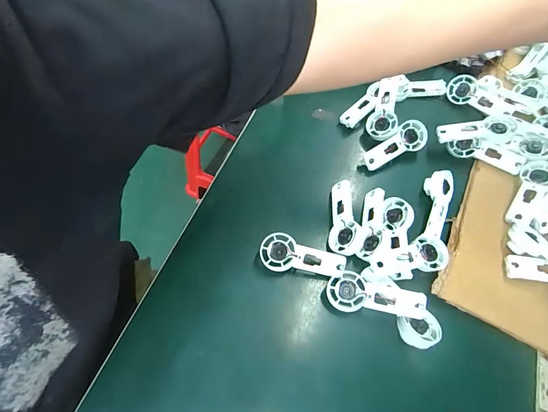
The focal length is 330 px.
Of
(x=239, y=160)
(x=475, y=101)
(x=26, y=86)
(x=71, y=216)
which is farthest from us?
(x=475, y=101)

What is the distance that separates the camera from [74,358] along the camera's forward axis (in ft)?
1.117

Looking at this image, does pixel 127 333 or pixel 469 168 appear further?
pixel 469 168

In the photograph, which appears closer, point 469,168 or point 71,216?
point 71,216

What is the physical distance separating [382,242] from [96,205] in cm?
27.5

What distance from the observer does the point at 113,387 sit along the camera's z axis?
1.028 feet

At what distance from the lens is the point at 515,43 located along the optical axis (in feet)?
0.917

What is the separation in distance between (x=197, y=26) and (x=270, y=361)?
29.3cm

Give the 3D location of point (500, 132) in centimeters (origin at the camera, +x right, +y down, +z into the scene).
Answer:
(29.4, -9.6, 43.1)

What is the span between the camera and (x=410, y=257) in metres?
0.353

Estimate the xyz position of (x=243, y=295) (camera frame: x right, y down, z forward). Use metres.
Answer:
(-0.033, 0.098, 0.364)

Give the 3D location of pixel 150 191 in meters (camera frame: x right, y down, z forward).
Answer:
(-0.491, -0.056, 1.316)

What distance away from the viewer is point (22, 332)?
10.97 inches

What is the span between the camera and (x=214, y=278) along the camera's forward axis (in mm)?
374

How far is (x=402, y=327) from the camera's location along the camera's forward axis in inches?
12.76

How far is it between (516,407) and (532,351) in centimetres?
5.9

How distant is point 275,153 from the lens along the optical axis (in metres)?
0.457

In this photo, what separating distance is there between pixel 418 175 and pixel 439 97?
5.95 inches

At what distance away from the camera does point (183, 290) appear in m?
0.367

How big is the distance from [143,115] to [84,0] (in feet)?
0.202

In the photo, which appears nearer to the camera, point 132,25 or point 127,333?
point 132,25

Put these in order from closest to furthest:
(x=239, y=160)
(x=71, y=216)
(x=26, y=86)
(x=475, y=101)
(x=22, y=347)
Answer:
(x=26, y=86), (x=71, y=216), (x=22, y=347), (x=239, y=160), (x=475, y=101)

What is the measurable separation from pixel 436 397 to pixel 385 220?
0.610ft
